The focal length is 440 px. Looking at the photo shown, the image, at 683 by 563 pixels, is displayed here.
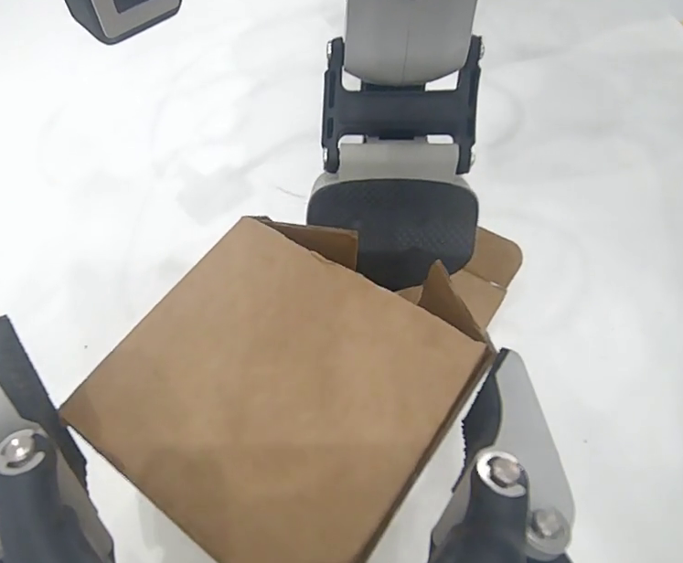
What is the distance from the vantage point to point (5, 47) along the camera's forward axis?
34.9cm

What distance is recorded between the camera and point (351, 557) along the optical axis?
0.288ft

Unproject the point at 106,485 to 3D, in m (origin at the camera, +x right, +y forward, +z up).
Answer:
(-0.097, 0.161, -0.085)

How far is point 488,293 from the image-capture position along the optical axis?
0.209 m

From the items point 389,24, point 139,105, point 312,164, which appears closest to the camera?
point 389,24

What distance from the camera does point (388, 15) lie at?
0.139 metres

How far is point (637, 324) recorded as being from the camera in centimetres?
21.9

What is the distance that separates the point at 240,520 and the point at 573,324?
0.184 m

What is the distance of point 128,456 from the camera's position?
9.2 cm

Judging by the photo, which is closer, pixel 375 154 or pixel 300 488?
pixel 300 488

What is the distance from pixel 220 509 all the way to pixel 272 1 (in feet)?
1.335

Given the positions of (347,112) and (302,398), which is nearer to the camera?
(302,398)

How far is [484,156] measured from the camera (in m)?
0.280

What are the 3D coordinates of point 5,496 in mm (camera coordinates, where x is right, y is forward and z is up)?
(-57, 62, -36)

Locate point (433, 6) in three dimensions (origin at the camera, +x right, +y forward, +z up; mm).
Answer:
(26, 138, 79)

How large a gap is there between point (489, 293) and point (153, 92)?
26.6 cm

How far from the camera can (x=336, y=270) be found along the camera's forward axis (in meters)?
0.128

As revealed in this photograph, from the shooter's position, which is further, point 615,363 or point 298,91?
point 298,91

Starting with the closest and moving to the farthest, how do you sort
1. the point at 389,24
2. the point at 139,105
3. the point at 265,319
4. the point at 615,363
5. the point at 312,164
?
the point at 265,319 → the point at 389,24 → the point at 615,363 → the point at 312,164 → the point at 139,105

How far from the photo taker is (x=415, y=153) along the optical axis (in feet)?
0.518

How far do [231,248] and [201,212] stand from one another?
12.8 cm

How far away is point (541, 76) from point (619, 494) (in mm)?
269
